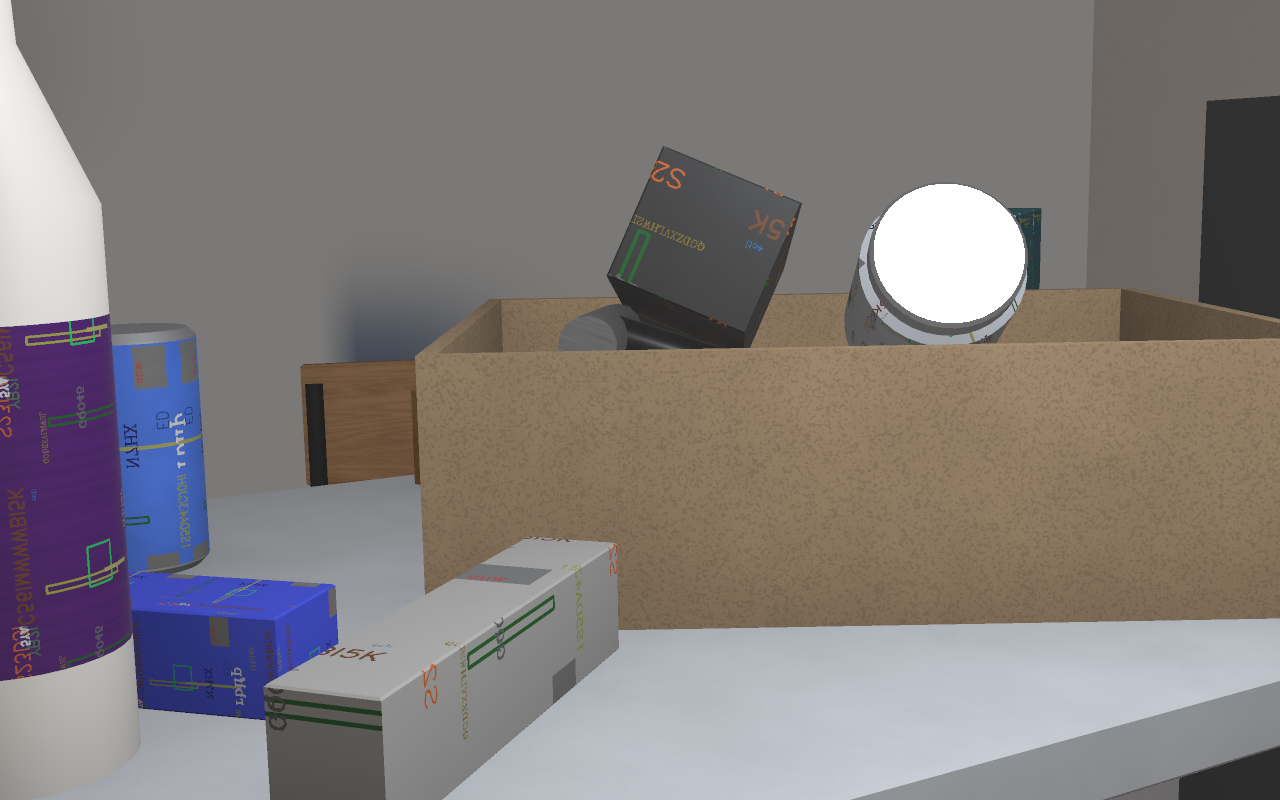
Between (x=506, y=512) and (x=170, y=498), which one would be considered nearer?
(x=506, y=512)

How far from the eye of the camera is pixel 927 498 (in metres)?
0.606

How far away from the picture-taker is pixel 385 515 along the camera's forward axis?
0.838 m

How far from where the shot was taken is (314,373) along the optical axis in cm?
227.8

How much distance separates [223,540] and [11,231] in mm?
379

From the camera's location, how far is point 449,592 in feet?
1.686

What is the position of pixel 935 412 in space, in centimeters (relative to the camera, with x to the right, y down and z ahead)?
(12.4, 0.5, 60.0)

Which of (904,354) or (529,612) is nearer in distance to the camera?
(529,612)

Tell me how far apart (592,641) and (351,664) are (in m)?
0.141

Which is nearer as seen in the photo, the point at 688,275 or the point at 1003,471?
the point at 1003,471

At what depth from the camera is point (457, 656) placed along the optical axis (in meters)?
0.452

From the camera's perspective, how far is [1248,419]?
1.971 feet

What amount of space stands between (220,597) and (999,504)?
0.319m

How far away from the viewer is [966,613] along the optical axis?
61.3cm

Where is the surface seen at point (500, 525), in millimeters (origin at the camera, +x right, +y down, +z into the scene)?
(-59, 53, 607)

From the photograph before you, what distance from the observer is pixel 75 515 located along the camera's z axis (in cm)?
45.3

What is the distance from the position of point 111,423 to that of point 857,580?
0.309 metres
